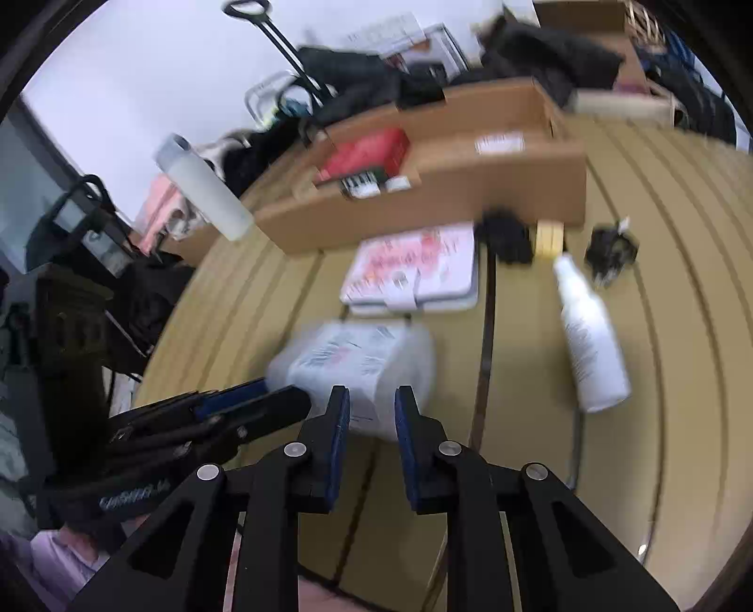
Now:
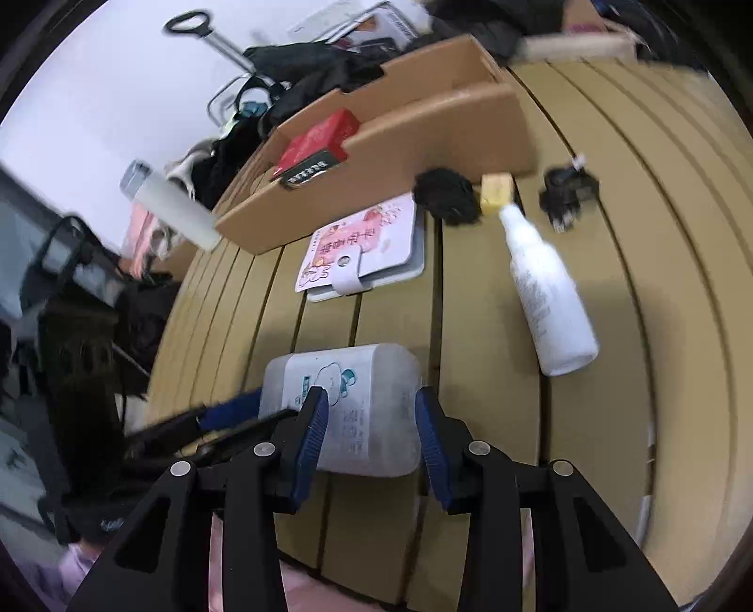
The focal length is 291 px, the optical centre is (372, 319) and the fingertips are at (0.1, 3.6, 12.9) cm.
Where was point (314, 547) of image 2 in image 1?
[334, 556]
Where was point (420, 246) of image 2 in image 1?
[475, 279]
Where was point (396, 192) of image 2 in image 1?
[454, 222]
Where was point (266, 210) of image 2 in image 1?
[316, 213]
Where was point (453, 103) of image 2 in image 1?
[524, 153]
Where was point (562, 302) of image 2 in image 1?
[605, 350]
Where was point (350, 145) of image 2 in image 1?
[419, 170]
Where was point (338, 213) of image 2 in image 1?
[387, 230]
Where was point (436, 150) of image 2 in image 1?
[501, 191]
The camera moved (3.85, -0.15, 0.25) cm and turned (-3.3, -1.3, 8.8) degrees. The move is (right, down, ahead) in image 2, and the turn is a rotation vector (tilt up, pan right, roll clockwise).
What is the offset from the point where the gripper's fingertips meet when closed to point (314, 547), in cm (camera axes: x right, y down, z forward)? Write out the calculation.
In image 1: (334, 556)
Lens distortion: too large to triangulate
Depth ~ 13.9 cm
Right of the camera ~ -3.6 cm
Down from the camera ~ 14.4 cm
Offset = (right, down, depth) - fingertips = (-3.6, 14.4, 13.9) - (0.1, 3.6, 12.9) = (-3.7, 10.8, 1.0) cm
Between the fingers? no
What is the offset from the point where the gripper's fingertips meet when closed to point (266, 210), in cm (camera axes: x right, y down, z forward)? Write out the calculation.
In image 1: (316, 213)
Lens distortion: too large to triangulate
Depth ~ 24.3 cm
Right of the camera ~ -9.8 cm
Down from the camera ~ -10.1 cm
Offset = (right, down, depth) - fingertips = (-9.8, -10.1, 24.3) - (0.1, 3.6, 12.9) = (-9.9, -13.7, 11.4) cm
Between the fingers? no
